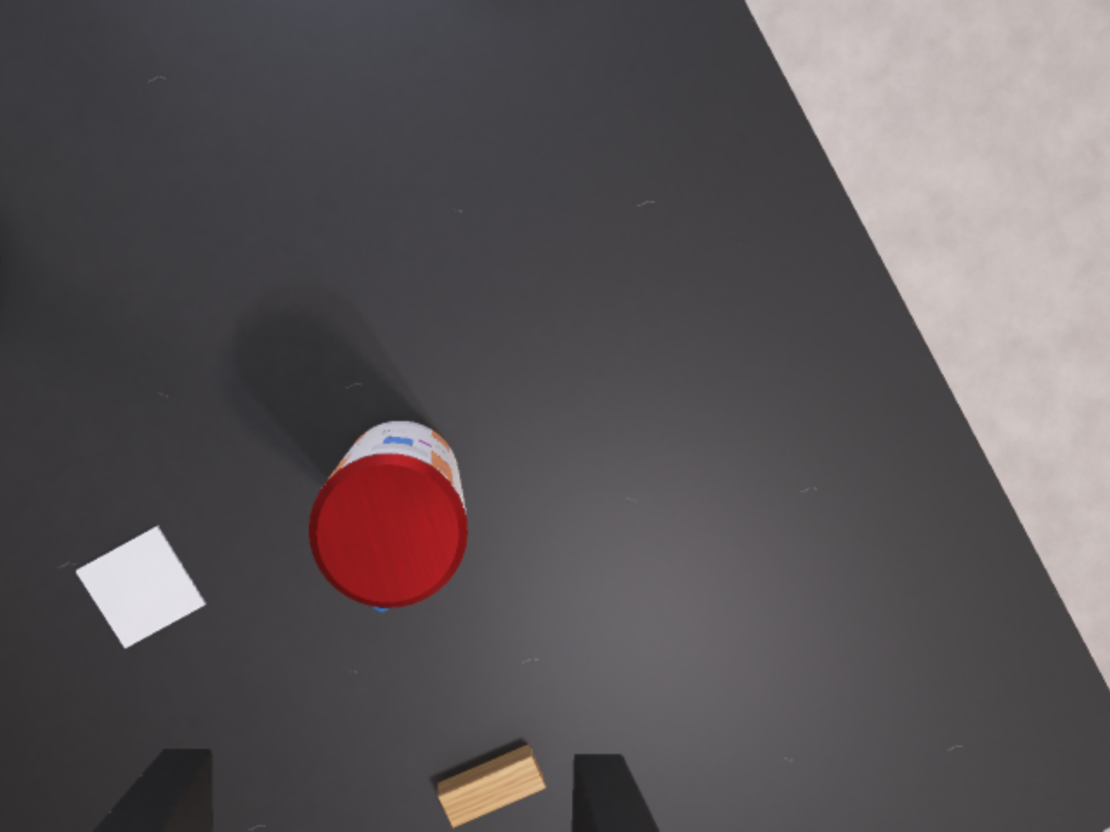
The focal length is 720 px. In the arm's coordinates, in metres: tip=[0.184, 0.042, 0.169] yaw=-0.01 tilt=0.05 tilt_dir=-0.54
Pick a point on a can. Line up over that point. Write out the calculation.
Can: at (391, 517)
Where the gripper would land: (418, 509)
Offset right in the picture: about -0.011 m
Offset up in the picture: about -0.003 m
Picture right, in the arm's axes = (cos(yaw), sin(yaw)) = (cos(-0.01), sin(-0.01)) = (1.000, -0.010)
Picture up, in the arm's axes = (-sin(yaw), cos(yaw)) = (0.010, 1.000)
Move = offset right * picture right + offset up * picture up = -0.011 * (1.000, -0.010) + (-0.003) * (0.010, 1.000) = (-0.011, -0.003) m
New position = tip + move = (0.184, 0.042) + (-0.011, -0.003) = (0.173, 0.039) m
Distance to move = sqrt((-0.011)^2 + (-0.003)^2) = 0.011 m
Lined up before moving (within 0.02 m)? 0.011 < 0.02, so yes
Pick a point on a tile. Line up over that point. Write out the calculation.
Tile: at (141, 586)
Where the gripper would land: (418, 509)
Offset right in the picture: about -0.161 m
Offset up in the picture: about -0.076 m
Picture right, in the arm's axes = (cos(yaw), sin(yaw)) = (cos(-0.01), sin(-0.01)) = (1.000, -0.010)
Picture up, in the arm's axes = (-sin(yaw), cos(yaw)) = (0.010, 1.000)
Move = offset right * picture right + offset up * picture up = -0.161 * (1.000, -0.010) + (-0.076) * (0.010, 1.000) = (-0.162, -0.074) m
New position = tip + move = (0.184, 0.042) + (-0.162, -0.074) = (0.022, -0.032) m
Distance to move = sqrt((-0.162)^2 + (-0.074)^2) = 0.178 m
Lined up before moving (within 0.02 m)? 0.178 >= 0.02, so no
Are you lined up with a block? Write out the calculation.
Block: at (491, 786)
Where the gripper would land: (418, 509)
Offset right in the picture: about 0.043 m
Offset up in the picture: about -0.193 m
Picture right, in the arm's axes = (cos(yaw), sin(yaw)) = (cos(-0.01), sin(-0.01)) = (1.000, -0.010)
Picture up, in the arm's axes = (-sin(yaw), cos(yaw)) = (0.010, 1.000)
Move = offset right * picture right + offset up * picture up = 0.043 * (1.000, -0.010) + (-0.193) * (0.010, 1.000) = (0.041, -0.193) m
New position = tip + move = (0.184, 0.042) + (0.041, -0.193) = (0.225, -0.151) m
Distance to move = sqrt(0.041^2 + (-0.193)^2) = 0.197 m
Lined up (within 0.02 m)? 0.197 >= 0.02, so no
